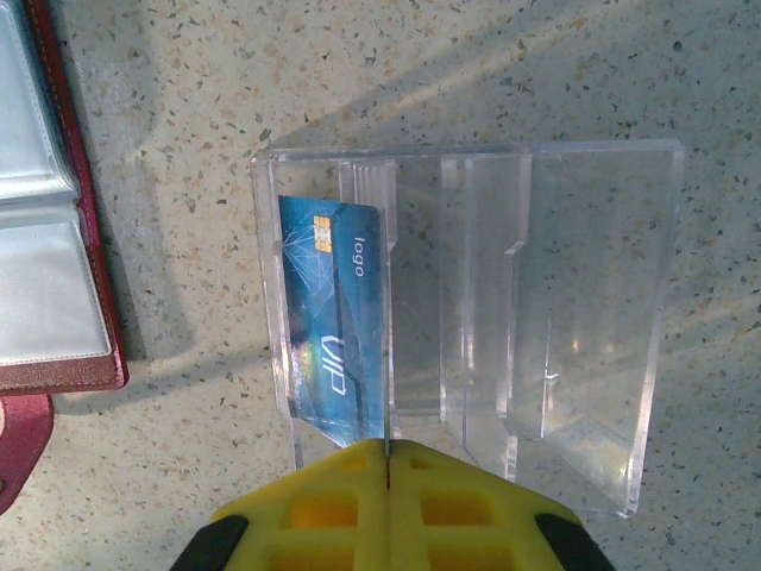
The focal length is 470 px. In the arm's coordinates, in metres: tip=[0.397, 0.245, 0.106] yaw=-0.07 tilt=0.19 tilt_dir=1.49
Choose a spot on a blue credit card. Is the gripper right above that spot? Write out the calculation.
Blue credit card: pixel (333, 309)
Spot straight below the gripper: (388, 368)
Offset right in the image ~ -0.016 m
Offset up in the image ~ 0.014 m
Image right, in the arm's axes = (cos(yaw), sin(yaw)) = (cos(-0.07), sin(-0.07)) = (0.998, -0.070)
Image up, in the arm's axes = (-sin(yaw), cos(yaw)) = (0.070, 0.998)
Move = offset right * image right + offset up * image up = -0.016 * (0.998, -0.070) + 0.014 * (0.070, 0.998) = (-0.015, 0.015) m
New position = tip + move = (0.397, 0.245) + (-0.015, 0.015) = (0.382, 0.260) m
Length of the move = sqrt((-0.015)**2 + 0.015**2) = 0.021 m
Lined up (within 0.02 m)? 0.021 >= 0.02, so no
